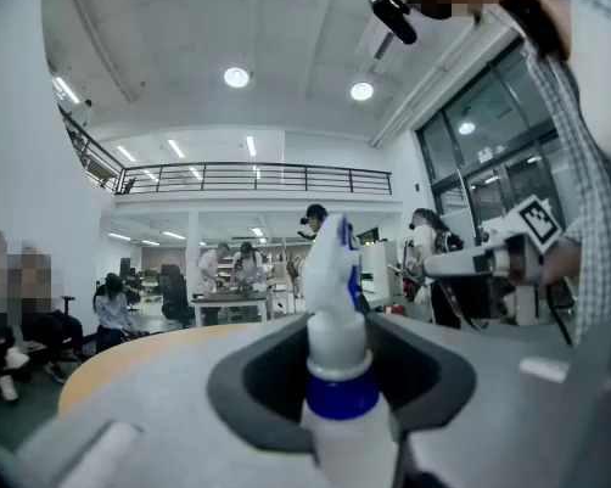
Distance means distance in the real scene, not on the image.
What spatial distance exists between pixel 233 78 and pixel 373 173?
3.265 metres

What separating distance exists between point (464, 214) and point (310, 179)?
2813mm

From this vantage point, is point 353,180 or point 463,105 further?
point 353,180

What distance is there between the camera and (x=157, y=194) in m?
2.794

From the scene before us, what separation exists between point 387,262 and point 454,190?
6.158 ft

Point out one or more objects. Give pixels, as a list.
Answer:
- white spray bottle [338,335]

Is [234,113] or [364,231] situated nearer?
[234,113]

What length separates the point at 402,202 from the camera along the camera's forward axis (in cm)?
333.1

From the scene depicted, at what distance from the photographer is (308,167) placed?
3531 millimetres

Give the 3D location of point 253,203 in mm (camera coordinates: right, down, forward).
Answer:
(-908, -688, 3115)

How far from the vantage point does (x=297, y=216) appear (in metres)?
3.492

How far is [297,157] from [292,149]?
0.241 meters

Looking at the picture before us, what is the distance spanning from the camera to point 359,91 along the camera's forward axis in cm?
245.5

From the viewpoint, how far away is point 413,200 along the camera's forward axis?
9.870 ft

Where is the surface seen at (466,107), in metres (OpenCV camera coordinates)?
(2.541, -2.163, 1.792)

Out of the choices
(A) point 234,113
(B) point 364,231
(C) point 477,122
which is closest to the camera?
(C) point 477,122

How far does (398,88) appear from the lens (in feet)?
8.422

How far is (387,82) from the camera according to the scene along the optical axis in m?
2.507
